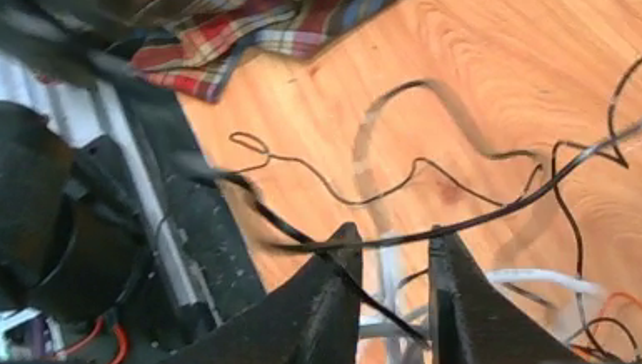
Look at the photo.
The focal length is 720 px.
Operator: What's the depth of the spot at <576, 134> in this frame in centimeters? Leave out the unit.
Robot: 37
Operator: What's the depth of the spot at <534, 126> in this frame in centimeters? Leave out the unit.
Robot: 38
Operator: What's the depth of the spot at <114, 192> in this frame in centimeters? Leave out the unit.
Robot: 45
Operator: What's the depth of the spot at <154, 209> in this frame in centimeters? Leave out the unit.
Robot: 47
